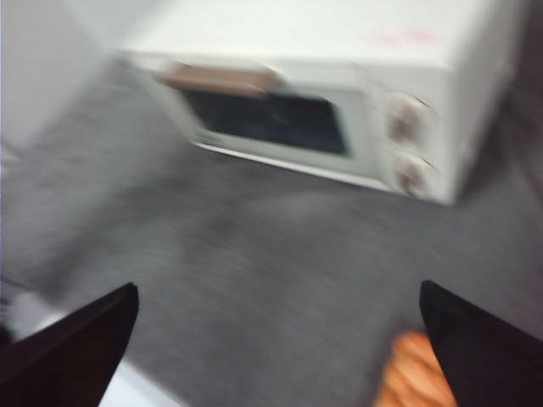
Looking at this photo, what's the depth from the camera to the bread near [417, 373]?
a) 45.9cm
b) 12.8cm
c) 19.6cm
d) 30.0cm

d)

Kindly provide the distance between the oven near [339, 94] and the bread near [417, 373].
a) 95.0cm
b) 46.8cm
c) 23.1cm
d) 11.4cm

c)

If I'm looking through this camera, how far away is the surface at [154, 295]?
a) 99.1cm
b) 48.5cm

b)

